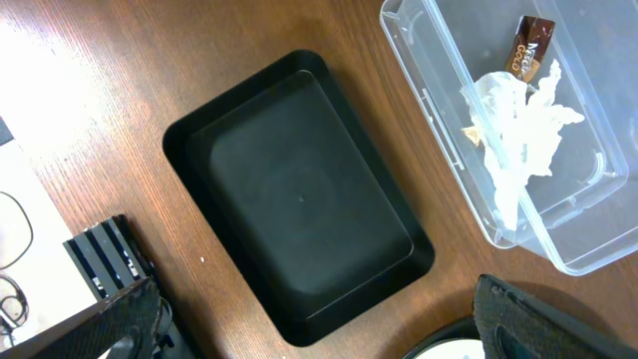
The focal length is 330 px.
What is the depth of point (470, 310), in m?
0.391
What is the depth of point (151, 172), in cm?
36.1
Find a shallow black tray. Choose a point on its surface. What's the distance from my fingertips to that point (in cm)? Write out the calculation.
Where the fingertips would meet: pixel (317, 295), depth ≈ 9.5 cm
Shallow black tray: pixel (271, 153), depth ≈ 36.6 cm
Forward = object depth - fingertip depth = 36.6 - 9.5 = 27.1 cm
Right of the fingertips ≈ -5.4 cm
Down from the fingertips ≈ -6.5 cm
Distance = √(forward² + right² + down²) = √(27.1² + (-5.4)² + (-6.5)²) = 28.4 cm
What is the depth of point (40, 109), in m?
0.351
